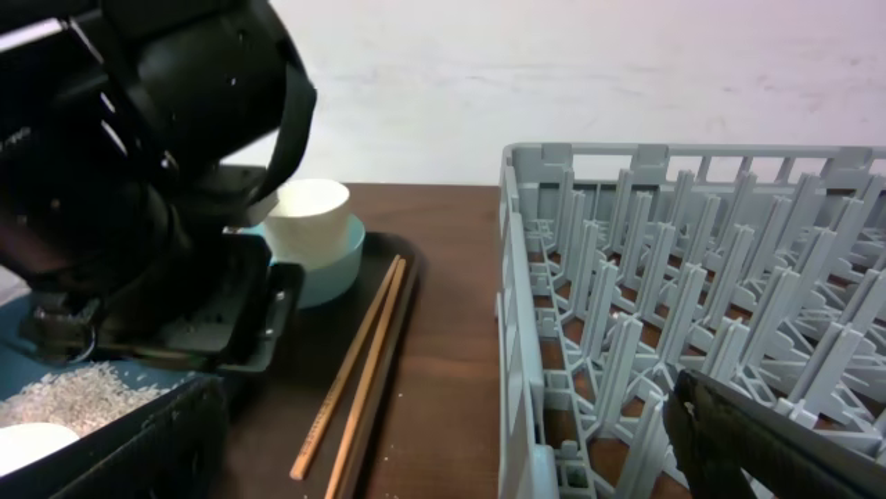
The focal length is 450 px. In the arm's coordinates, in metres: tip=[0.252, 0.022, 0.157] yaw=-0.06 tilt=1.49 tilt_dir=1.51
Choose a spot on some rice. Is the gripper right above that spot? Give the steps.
Rice: pixel (78, 399)
Going straight down, the gripper lands: below the image
Error right in the image ≈ -0.249 m
Error up in the image ≈ 0.142 m
Image right, in the arm's axes = (cos(yaw), sin(yaw)) = (cos(-0.06), sin(-0.06)) = (0.998, -0.060)
Image up, in the arm's axes = (-sin(yaw), cos(yaw)) = (0.060, 0.998)
Move = error right × image right + error up × image up = -0.249 × (0.998, -0.060) + 0.142 × (0.060, 0.998) = (-0.240, 0.157) m
Target = tip + move = (0.252, 0.022) + (-0.240, 0.157) = (0.012, 0.179) m
Length of the move = √((-0.240)² + 0.157²) = 0.287 m
Lined up (within 0.02 m)? 0.287 ≥ 0.02, so no
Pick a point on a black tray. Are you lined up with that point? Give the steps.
Black tray: pixel (274, 417)
Going straight down, the gripper lands: below the image
Error right in the image ≈ -0.113 m
Error up in the image ≈ 0.132 m
Image right, in the arm's axes = (cos(yaw), sin(yaw)) = (cos(-0.06), sin(-0.06)) = (0.998, -0.060)
Image up, in the arm's axes = (-sin(yaw), cos(yaw)) = (0.060, 0.998)
Move = error right × image right + error up × image up = -0.113 × (0.998, -0.060) + 0.132 × (0.060, 0.998) = (-0.105, 0.139) m
Target = tip + move = (0.252, 0.022) + (-0.105, 0.139) = (0.147, 0.161) m
Length of the move = √((-0.105)² + 0.139²) = 0.174 m
Lined up (within 0.02 m)? 0.174 ≥ 0.02, so no
